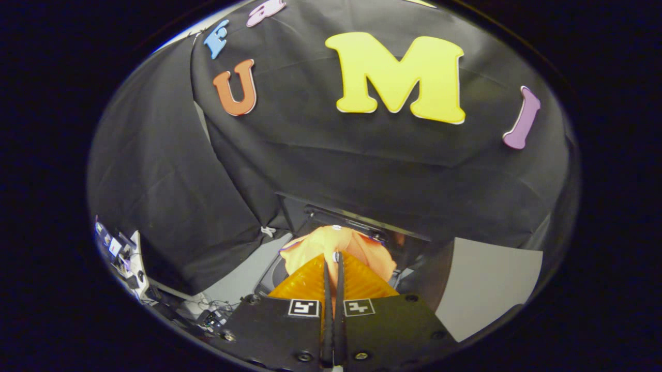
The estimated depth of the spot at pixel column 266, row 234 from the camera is 1298 mm.
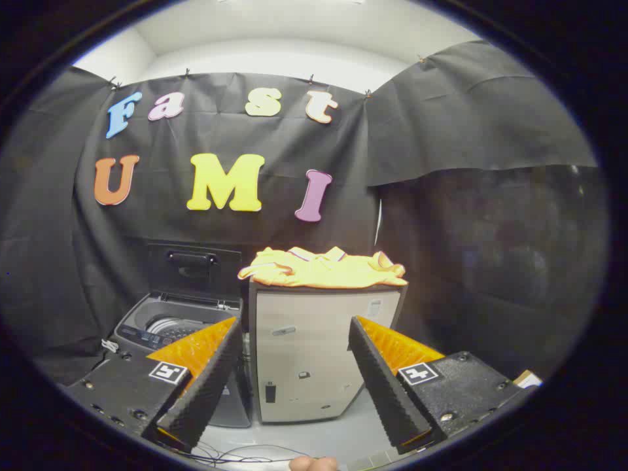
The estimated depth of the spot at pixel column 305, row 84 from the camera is 947 mm.
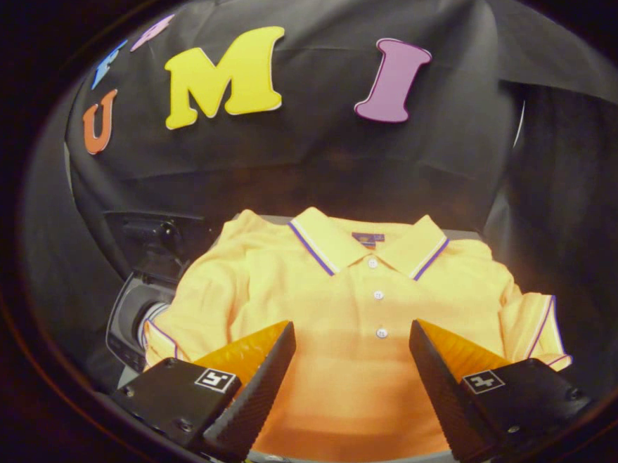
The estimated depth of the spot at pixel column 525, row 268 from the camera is 356 mm.
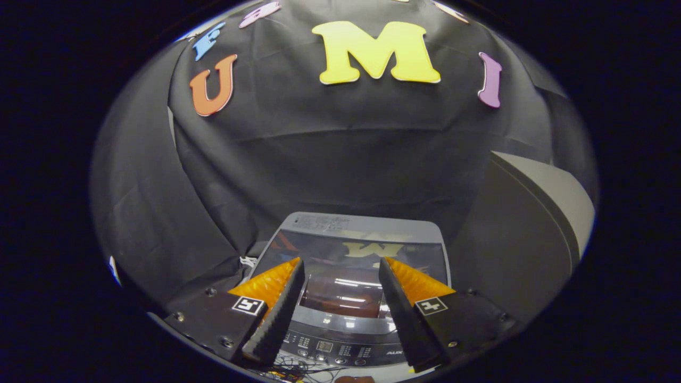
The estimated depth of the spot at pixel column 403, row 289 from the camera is 89 mm.
